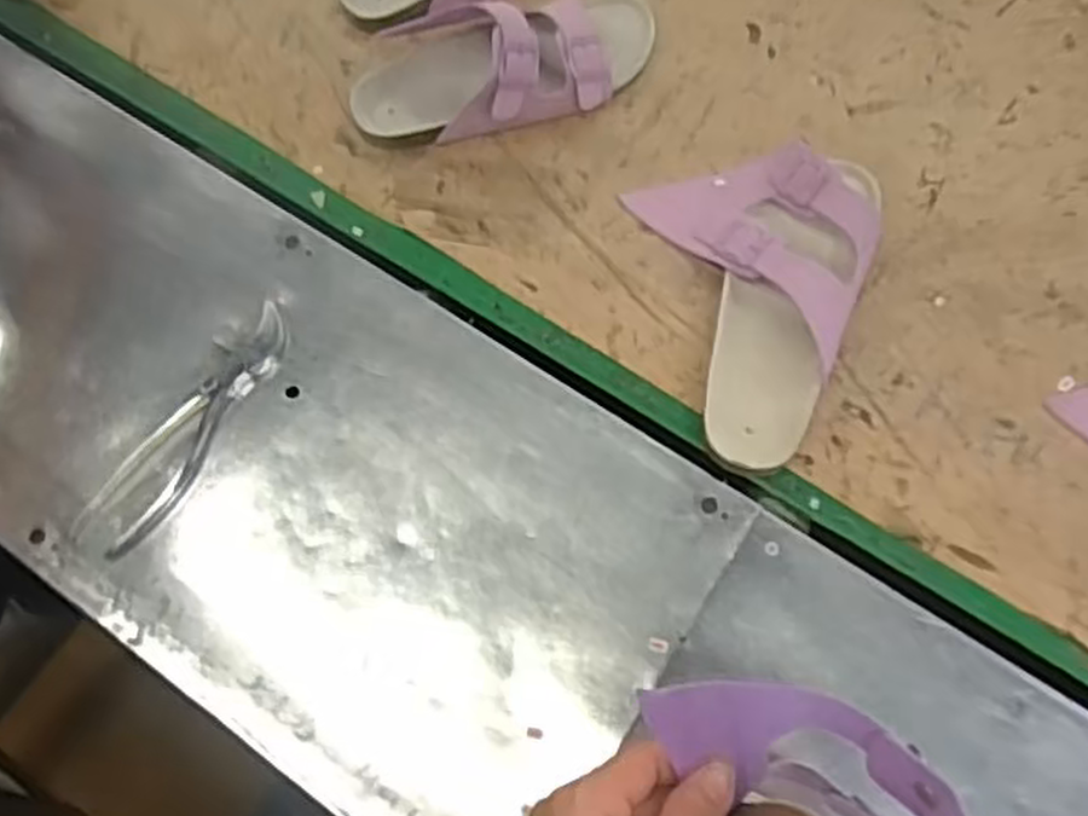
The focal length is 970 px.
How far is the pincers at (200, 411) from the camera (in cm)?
65.8
